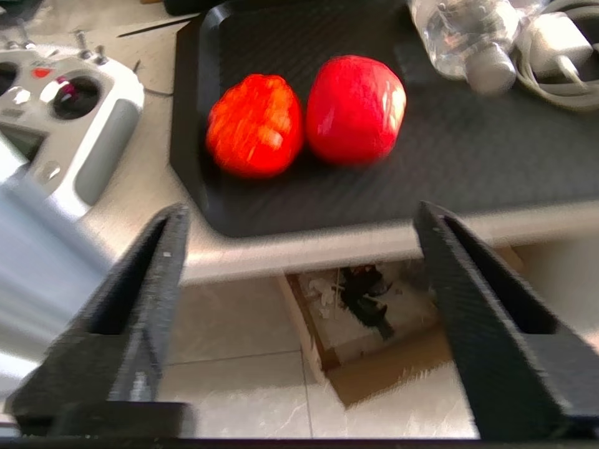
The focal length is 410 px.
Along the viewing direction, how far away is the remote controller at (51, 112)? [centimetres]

37.9 cm

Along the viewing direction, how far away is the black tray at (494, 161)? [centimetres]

34.8 cm

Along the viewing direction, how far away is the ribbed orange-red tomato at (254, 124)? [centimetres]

32.8 cm

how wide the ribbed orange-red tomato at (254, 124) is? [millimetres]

82 mm

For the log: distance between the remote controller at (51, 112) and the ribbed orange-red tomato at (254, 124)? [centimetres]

19.7 cm

